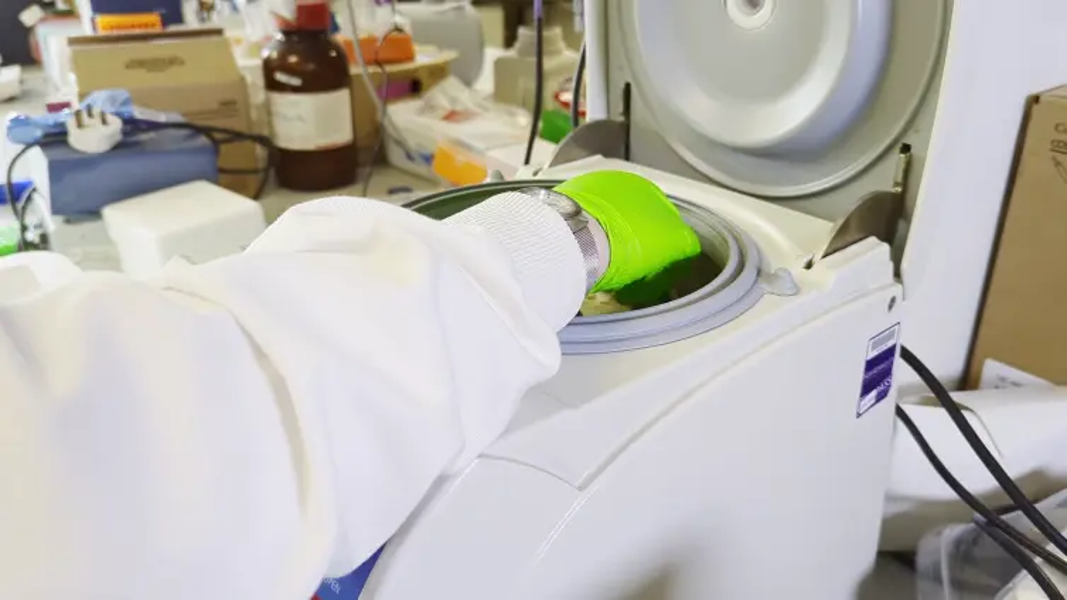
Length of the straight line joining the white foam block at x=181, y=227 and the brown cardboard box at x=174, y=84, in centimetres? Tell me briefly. About 32.3 cm apart.
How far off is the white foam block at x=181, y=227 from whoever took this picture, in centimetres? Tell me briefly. Depth: 127.3 cm.
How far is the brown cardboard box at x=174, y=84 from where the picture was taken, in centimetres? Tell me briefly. Estimated at 153.6 cm.
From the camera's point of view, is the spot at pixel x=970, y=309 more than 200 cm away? No.
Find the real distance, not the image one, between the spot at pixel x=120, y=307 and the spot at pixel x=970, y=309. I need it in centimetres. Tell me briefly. Estimated: 70.6 cm.
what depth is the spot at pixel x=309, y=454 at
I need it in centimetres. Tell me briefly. That's 81.3 cm.
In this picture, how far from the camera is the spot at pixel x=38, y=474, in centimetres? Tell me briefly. That's 77.9 cm.
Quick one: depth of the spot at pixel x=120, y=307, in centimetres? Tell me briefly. Close to 81.0 cm.
